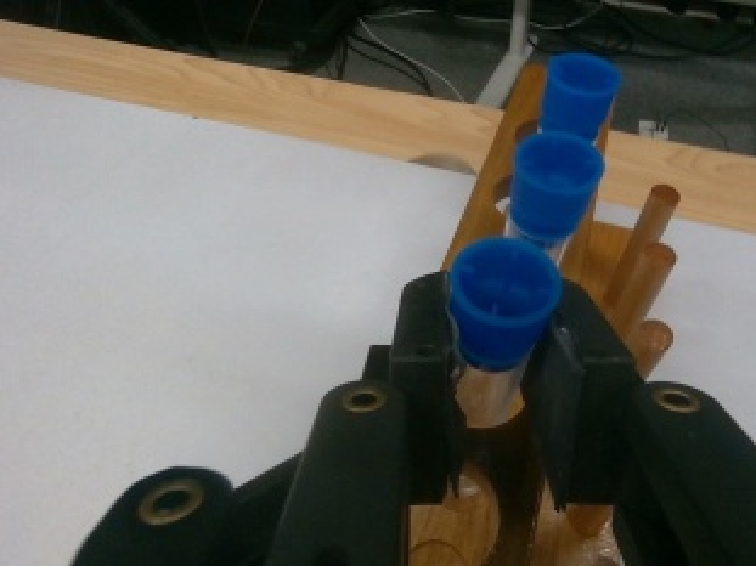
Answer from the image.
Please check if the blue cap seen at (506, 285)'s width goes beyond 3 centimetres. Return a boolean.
False

